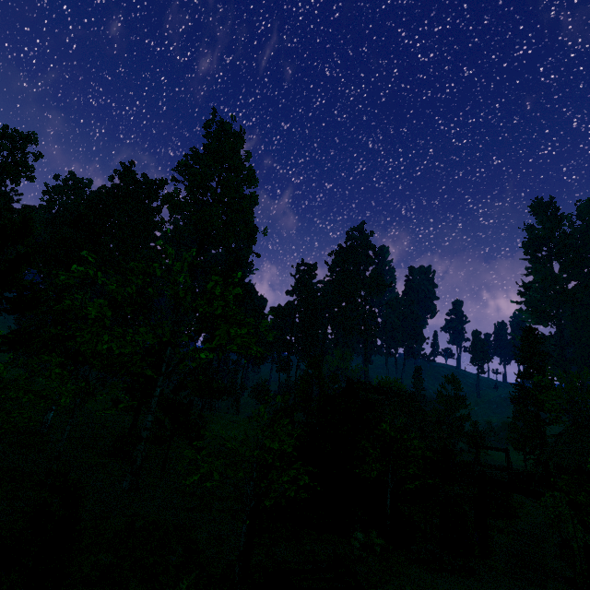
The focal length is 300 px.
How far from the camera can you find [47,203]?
5619cm

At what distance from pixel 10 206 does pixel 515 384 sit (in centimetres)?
8151

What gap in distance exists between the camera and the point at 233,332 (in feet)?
56.0

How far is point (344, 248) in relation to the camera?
252 feet

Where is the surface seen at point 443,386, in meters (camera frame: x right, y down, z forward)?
(27.79, 17.12, 55.06)

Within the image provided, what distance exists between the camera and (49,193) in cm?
5400

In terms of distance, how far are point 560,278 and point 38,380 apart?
109294 millimetres

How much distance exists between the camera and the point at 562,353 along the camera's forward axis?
77.4m

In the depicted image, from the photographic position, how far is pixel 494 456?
193 ft

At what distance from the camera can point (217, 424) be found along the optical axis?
41000mm

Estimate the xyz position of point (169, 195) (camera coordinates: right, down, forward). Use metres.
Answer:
(-20.34, -16.02, 47.69)

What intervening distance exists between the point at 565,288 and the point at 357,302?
173 ft

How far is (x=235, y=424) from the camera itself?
42.3 m

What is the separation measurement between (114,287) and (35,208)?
88.1 meters

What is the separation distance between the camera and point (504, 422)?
7150 cm

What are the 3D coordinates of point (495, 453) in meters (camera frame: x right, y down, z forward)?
(42.84, 33.78, 63.03)

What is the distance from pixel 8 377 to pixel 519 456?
8468cm
